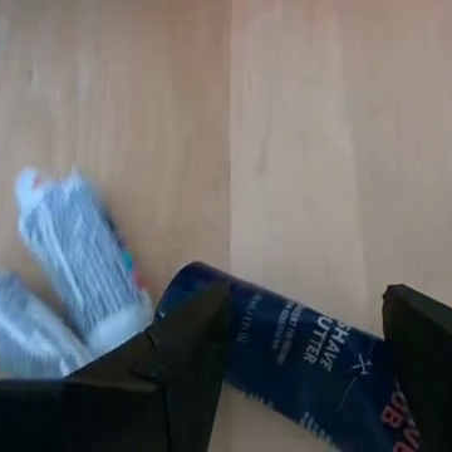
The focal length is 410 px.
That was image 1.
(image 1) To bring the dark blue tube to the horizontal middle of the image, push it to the left.
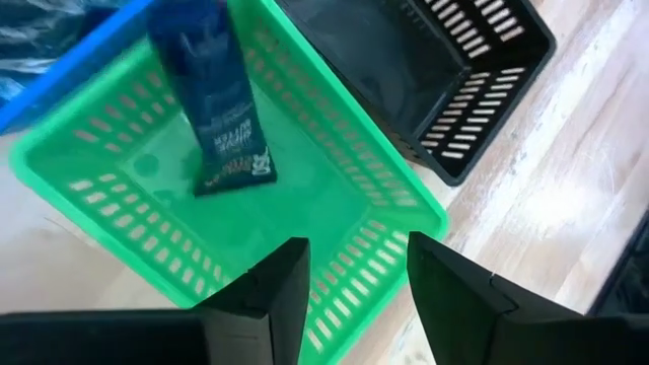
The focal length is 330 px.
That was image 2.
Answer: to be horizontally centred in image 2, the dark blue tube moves right.
